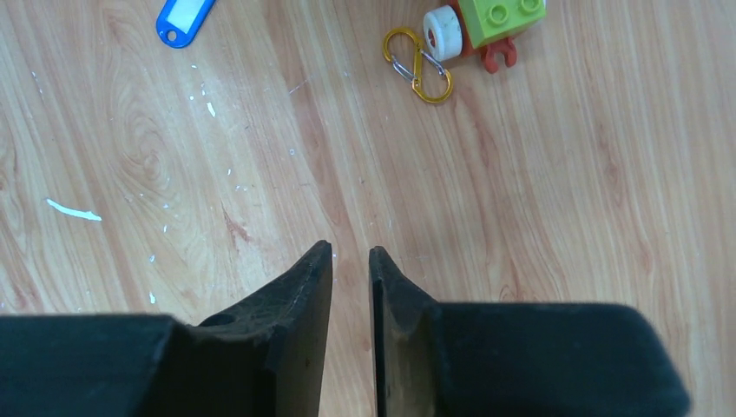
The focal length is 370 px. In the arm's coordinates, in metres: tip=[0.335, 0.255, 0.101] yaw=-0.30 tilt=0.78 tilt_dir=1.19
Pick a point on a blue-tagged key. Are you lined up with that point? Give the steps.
Blue-tagged key: at (174, 21)
Where the gripper would land if lowered straight down: (346, 221)
Offset right in the picture ≈ -0.098 m
Offset up in the picture ≈ 0.119 m
Picture right, in the arm's axes = (cos(yaw), sin(yaw)) = (cos(-0.30), sin(-0.30)) = (0.955, -0.296)
Picture up, in the arm's axes = (-sin(yaw), cos(yaw)) = (0.296, 0.955)
Move = offset right × picture right + offset up × picture up = -0.098 × (0.955, -0.296) + 0.119 × (0.296, 0.955) = (-0.058, 0.143) m
New position = tip + move = (0.335, 0.255) + (-0.058, 0.143) = (0.277, 0.398) m
Length of the move = √((-0.058)² + 0.143²) = 0.154 m
Lined up (within 0.02 m)? 0.154 ≥ 0.02, so no
